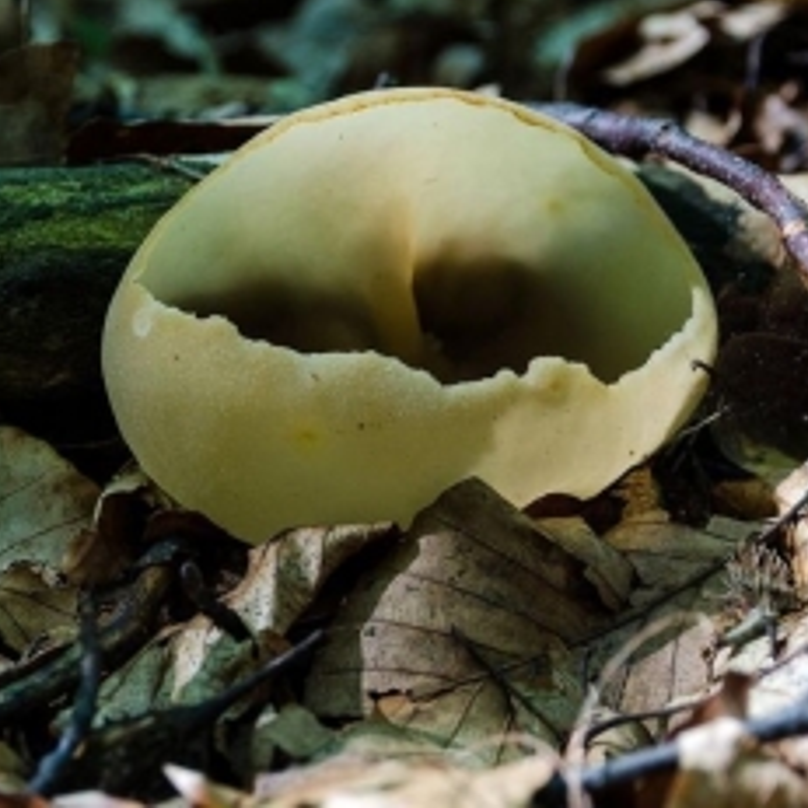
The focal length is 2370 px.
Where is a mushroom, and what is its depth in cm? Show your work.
Location: (404, 320)
Edges: (103, 362), (697, 278)
Size in the image = sqrt((697 - 103)^2 + (362 - 278)^2) = 600 px
Physical size: about 8.9 cm
Depth = focal length * physical size / size in the image = 2370 * 8.9 / 600 = 35.2 cm
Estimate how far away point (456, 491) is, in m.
0.33
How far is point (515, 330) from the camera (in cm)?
38.3
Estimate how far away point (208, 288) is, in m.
0.36
